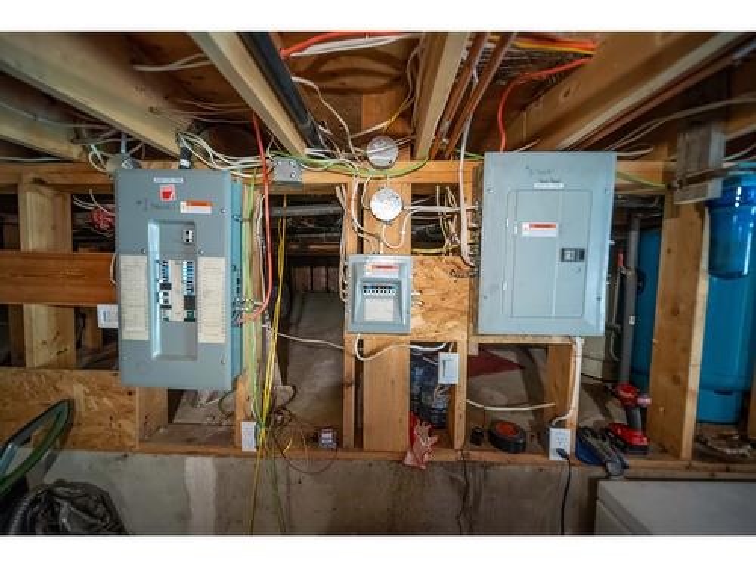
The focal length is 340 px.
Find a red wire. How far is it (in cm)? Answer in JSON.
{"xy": [266, 223], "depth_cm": 118.8}
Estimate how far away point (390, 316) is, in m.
1.25
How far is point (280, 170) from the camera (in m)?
1.24
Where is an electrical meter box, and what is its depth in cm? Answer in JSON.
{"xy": [179, 277], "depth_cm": 114.7}
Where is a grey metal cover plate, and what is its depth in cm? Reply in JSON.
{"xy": [545, 242], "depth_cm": 112.0}
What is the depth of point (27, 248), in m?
1.38
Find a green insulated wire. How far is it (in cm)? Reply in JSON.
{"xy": [353, 171], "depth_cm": 125.2}
